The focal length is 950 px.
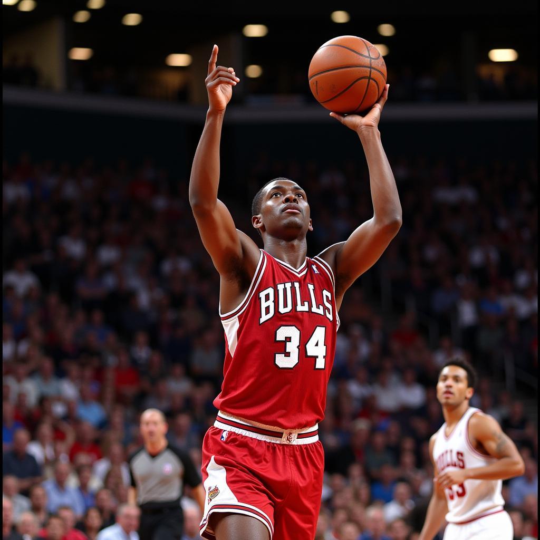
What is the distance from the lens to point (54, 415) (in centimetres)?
1145

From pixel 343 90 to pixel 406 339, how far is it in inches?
459

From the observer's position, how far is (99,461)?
11062 mm

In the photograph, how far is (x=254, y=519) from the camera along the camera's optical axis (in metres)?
4.14

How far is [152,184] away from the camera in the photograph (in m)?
18.9

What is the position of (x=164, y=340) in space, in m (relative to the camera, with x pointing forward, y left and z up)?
(14.35, 1.59, -1.06)

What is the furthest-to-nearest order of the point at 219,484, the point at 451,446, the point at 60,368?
the point at 60,368 > the point at 451,446 > the point at 219,484

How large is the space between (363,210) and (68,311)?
22.2 ft

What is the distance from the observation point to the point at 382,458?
1250 centimetres

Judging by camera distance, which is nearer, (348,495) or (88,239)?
(348,495)

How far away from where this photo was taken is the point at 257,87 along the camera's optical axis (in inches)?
852

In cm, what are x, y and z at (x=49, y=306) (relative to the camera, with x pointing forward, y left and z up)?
(1381, 320, -53)

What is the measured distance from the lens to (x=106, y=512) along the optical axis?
9570mm

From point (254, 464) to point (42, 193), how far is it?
44.7 ft

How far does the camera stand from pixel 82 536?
29.2ft

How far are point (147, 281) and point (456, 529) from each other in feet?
31.0

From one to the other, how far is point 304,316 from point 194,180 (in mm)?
810

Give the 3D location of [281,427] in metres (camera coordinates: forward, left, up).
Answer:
(4.36, -0.05, -0.72)

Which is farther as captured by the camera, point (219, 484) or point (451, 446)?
point (451, 446)

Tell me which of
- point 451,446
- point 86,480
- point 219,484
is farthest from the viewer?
point 86,480

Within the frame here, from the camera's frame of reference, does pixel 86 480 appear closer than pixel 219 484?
No

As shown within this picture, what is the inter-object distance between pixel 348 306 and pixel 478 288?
8.11 ft

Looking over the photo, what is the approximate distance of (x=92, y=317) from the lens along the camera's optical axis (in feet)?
46.0
